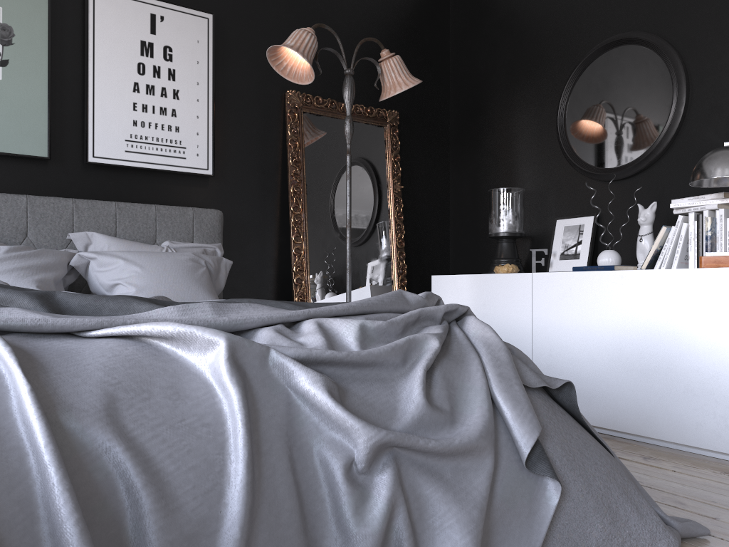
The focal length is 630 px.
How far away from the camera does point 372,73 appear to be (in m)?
4.91

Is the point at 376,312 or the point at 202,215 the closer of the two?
the point at 376,312

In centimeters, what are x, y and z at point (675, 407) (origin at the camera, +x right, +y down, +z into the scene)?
(150, 59, 305)

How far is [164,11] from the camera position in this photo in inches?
156

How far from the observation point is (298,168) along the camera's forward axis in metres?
4.43

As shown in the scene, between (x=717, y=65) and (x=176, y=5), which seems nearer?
(x=717, y=65)

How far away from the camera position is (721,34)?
351 centimetres

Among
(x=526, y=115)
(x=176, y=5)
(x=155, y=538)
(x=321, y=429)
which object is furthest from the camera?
(x=526, y=115)

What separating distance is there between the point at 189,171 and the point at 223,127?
41 centimetres

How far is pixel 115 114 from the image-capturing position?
3787mm

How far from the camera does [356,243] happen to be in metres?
4.68

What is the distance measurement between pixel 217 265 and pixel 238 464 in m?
2.51

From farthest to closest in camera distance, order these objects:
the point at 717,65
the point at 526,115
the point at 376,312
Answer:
the point at 526,115
the point at 717,65
the point at 376,312

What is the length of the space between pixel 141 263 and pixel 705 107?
3.23m

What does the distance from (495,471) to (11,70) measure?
11.1 ft

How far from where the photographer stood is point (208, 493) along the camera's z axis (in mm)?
1223

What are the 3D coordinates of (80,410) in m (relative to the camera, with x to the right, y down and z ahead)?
(-0.54, 0.24, 1.20)

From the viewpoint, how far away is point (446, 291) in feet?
14.5

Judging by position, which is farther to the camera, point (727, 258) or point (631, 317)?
point (631, 317)

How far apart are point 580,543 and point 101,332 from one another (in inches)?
52.4

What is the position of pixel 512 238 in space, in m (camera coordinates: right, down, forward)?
(1.07, -0.34, 4.53)

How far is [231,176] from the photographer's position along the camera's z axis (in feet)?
13.9

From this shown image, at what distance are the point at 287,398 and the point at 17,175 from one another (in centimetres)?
287
